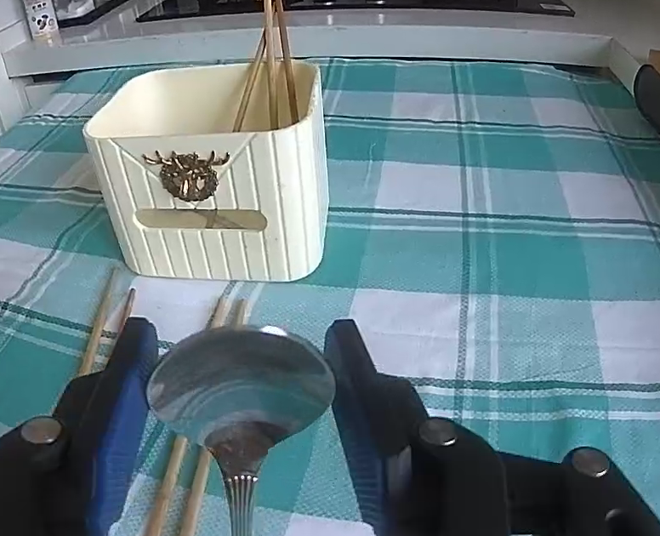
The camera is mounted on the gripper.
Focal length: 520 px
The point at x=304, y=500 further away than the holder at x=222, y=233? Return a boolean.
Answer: false
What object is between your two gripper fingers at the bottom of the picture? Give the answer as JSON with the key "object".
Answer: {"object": "metal spoon"}
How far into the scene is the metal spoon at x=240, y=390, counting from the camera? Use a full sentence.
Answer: The camera sees the metal spoon at x=240, y=390 at a depth of 11.5 centimeters.
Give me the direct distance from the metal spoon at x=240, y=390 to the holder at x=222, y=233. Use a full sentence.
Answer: Going straight from the metal spoon at x=240, y=390 to the holder at x=222, y=233 covers 25.5 centimeters.
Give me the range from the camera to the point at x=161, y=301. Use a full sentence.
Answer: Measured from the camera, the point at x=161, y=301 is 37.4 centimeters away.
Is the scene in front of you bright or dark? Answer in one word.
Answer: Bright
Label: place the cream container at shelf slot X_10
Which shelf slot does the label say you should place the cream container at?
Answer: The label says to place it at shelf slot X_10.
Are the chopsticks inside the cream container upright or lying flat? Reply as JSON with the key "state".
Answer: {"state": "upright"}
